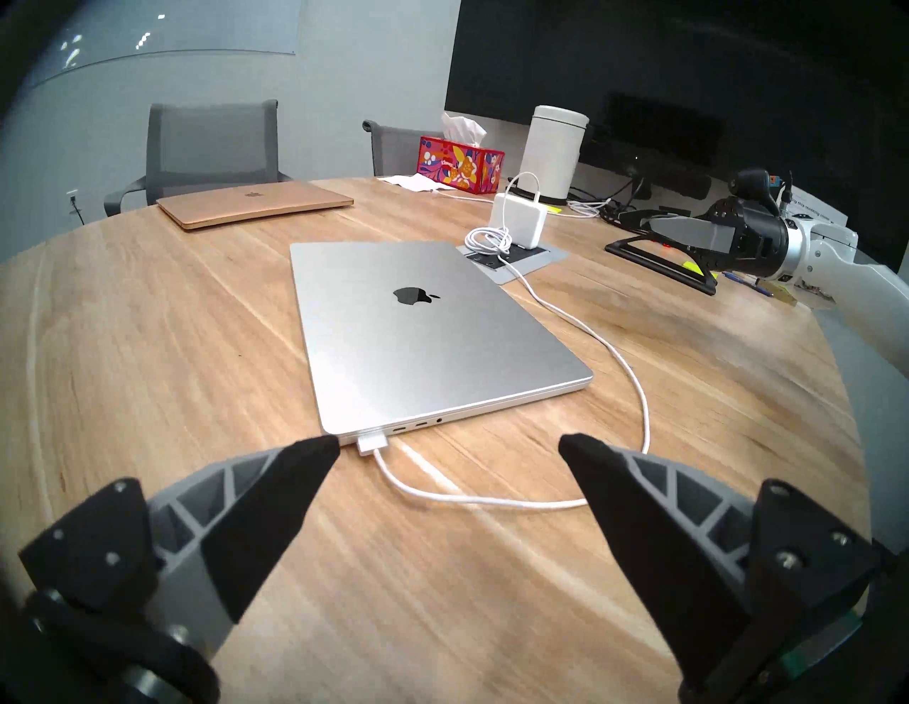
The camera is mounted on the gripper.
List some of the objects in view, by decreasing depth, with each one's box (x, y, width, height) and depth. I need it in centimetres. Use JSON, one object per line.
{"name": "gray mesh chair", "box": [362, 120, 81, 57], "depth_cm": 102.0}
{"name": "gray mesh chair", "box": [104, 99, 188, 117], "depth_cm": 98.4}
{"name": "red tissue box", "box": [417, 136, 88, 58], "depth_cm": 90.3}
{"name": "white trash can", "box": [516, 105, 73, 99], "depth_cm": 89.0}
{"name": "white power adapter", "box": [489, 193, 59, 56], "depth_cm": 56.5}
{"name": "white charging cable", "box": [358, 172, 292, 338], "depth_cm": 56.4}
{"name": "rose gold laptop", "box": [157, 181, 196, 49], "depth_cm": 48.5}
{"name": "silver laptop", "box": [290, 242, 303, 202], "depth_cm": 28.7}

